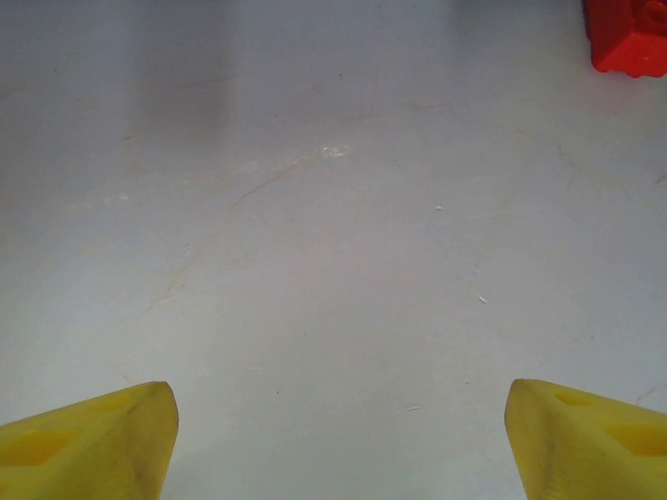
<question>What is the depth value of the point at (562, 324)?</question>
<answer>14.5 cm</answer>
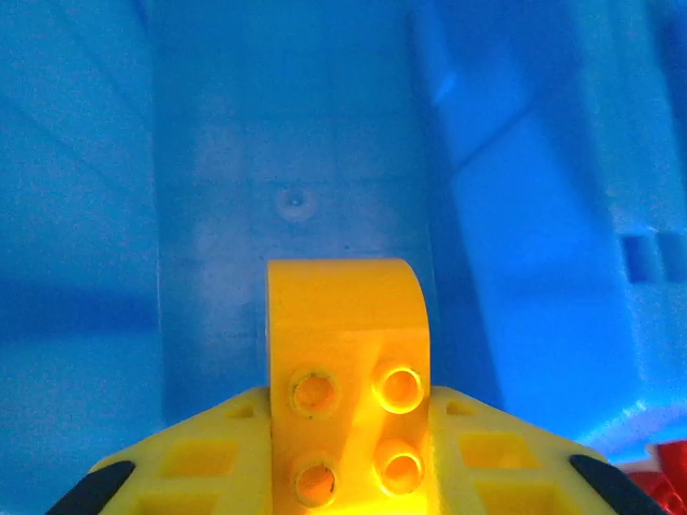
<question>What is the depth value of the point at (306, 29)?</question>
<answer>20.7 cm</answer>
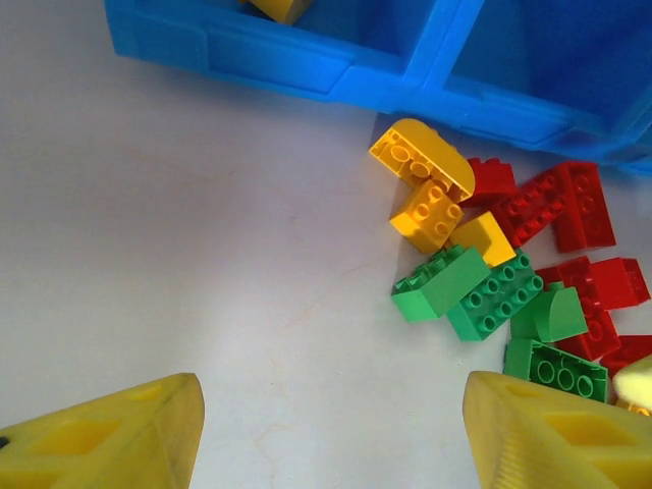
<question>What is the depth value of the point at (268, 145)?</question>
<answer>23.5 cm</answer>
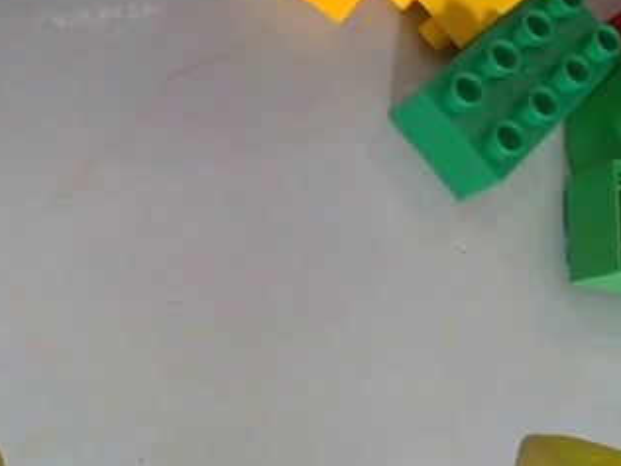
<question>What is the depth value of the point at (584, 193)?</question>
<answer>21.8 cm</answer>
